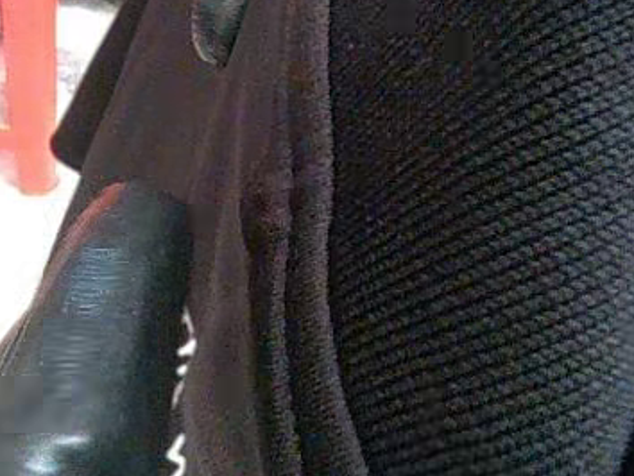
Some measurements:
From the lens, the knit cloth seen at (488, 160) is about 5.8 cm away.
A string stretched from the spot at (94, 367) to the knit cloth seen at (488, 160) would measure 3.7 cm.
The distance from the camera to the spot at (552, 203) comes out to 5.6 cm.
Comparing how far the spot at (206, 9) and the spot at (94, 367) are from the camera, the farther is the spot at (206, 9).
